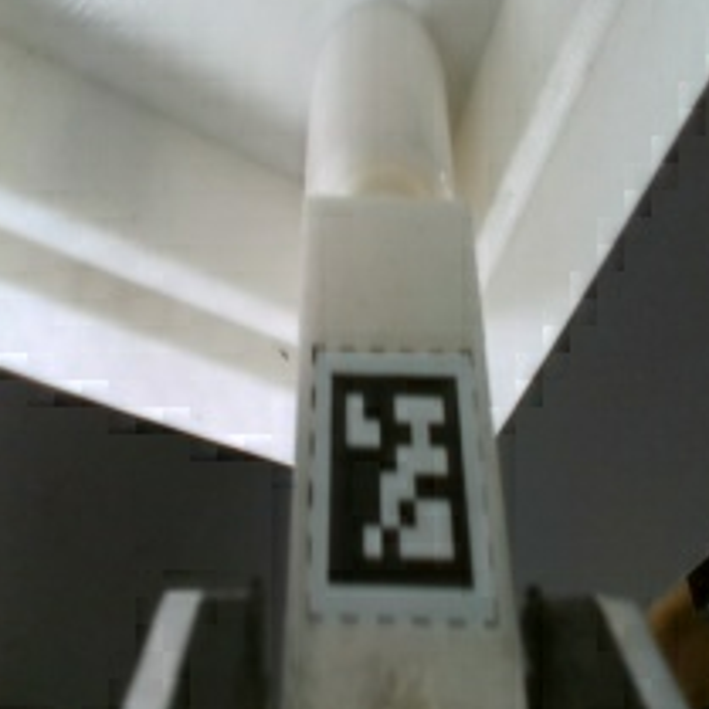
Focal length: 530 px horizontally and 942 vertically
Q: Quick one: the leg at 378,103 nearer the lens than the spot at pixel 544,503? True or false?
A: True.
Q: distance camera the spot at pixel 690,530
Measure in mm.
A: 227 mm.
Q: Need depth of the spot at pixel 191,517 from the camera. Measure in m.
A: 0.23 m.
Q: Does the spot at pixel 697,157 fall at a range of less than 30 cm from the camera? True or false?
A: True.
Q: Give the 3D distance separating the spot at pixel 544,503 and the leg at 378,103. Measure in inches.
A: 6 in.
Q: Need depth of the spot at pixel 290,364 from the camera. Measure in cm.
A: 14 cm.
